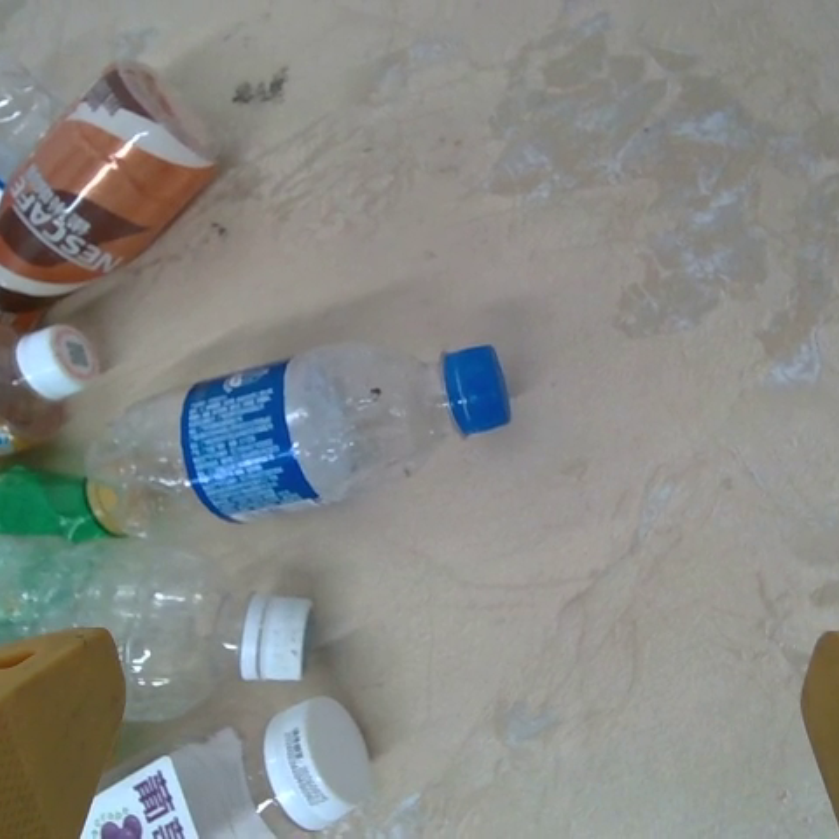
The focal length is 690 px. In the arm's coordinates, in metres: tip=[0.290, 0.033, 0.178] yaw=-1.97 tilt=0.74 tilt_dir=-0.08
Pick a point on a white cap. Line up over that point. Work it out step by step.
White cap: at (315, 752)
Going straight down, the gripper lands at: (591, 611)
Offset right in the picture: about -0.088 m
Offset up in the picture: about -0.045 m
Picture right, in the arm's axes = (cos(yaw), sin(yaw)) = (cos(-1.97), sin(-1.97)) = (-0.389, -0.921)
Picture up, in the arm's axes = (-sin(yaw), cos(yaw)) = (0.921, -0.389)
Move = offset right * picture right + offset up * picture up = -0.088 * (-0.389, -0.921) + (-0.045) * (0.921, -0.389) = (-0.007, 0.099) m
New position = tip + move = (0.290, 0.033) + (-0.007, 0.099) = (0.283, 0.132) m
Length of the move = sqrt((-0.007)^2 + 0.099^2) = 0.099 m
Lined up before moving (within 0.02 m)? 0.099 >= 0.02, so no
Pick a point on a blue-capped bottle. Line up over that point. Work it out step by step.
Blue-capped bottle: at (308, 429)
Going straight down, the gripper lands at: (591, 611)
Offset right in the picture: about -0.087 m
Offset up in the picture: about 0.061 m
Picture right, in the arm's axes = (cos(yaw), sin(yaw)) = (cos(-1.97), sin(-1.97)) = (-0.389, -0.921)
Picture up, in the arm's axes = (-sin(yaw), cos(yaw)) = (0.921, -0.389)
Move = offset right * picture right + offset up * picture up = -0.087 * (-0.389, -0.921) + 0.061 * (0.921, -0.389) = (0.090, 0.056) m
New position = tip + move = (0.290, 0.033) + (0.090, 0.056) = (0.380, 0.089) m
Length of the move = sqrt(0.090^2 + 0.056^2) = 0.106 m
Lined up before moving (within 0.02 m)? 0.106 >= 0.02, so no
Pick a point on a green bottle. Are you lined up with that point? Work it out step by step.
Green bottle: at (20, 499)
Going straight down, the gripper lands at: (591, 611)
Offset right in the picture: about -0.233 m
Offset up in the picture: about 0.044 m
Picture right, in the arm's axes = (cos(yaw), sin(yaw)) = (cos(-1.97), sin(-1.97)) = (-0.389, -0.921)
Picture up, in the arm's axes = (-sin(yaw), cos(yaw)) = (0.921, -0.389)
Move = offset right * picture right + offset up * picture up = -0.233 * (-0.389, -0.921) + 0.044 * (0.921, -0.389) = (0.131, 0.197) m
New position = tip + move = (0.290, 0.033) + (0.131, 0.197) = (0.421, 0.230) m
Length of the move = sqrt(0.131^2 + 0.197^2) = 0.237 m
Lined up (within 0.02 m)? 0.237 >= 0.02, so no
